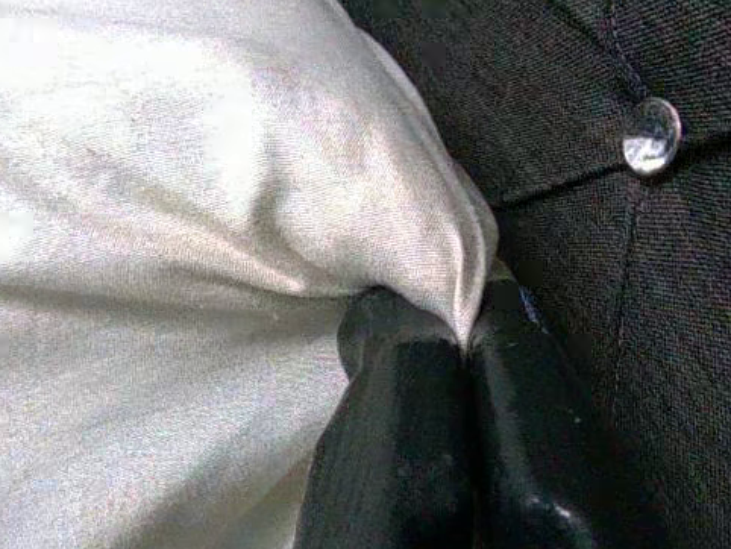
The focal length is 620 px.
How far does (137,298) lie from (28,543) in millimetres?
40

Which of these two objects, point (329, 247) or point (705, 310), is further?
point (705, 310)

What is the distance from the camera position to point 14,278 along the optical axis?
0.093 meters

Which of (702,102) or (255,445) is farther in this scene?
(702,102)

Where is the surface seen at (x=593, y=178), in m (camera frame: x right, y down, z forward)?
(0.060, -0.025, 0.160)

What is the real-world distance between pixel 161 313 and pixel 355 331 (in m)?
0.031

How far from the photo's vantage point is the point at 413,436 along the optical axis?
63mm

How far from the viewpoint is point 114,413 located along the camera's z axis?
9.9cm

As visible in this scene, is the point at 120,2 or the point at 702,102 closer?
the point at 120,2

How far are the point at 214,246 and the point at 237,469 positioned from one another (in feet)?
0.119

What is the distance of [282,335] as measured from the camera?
100 mm

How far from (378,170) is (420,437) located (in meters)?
0.038

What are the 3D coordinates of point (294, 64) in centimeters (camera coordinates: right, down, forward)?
(-1.0, -3.0, 9.0)

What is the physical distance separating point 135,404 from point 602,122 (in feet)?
0.406

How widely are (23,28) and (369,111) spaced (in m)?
0.057

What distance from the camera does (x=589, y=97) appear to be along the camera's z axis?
155 millimetres

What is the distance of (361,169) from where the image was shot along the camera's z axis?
8.6 centimetres

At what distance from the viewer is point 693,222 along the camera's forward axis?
0.437 ft

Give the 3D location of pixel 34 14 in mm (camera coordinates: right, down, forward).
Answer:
(-52, -41, 101)

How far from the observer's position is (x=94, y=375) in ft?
0.323

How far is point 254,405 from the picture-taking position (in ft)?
0.329
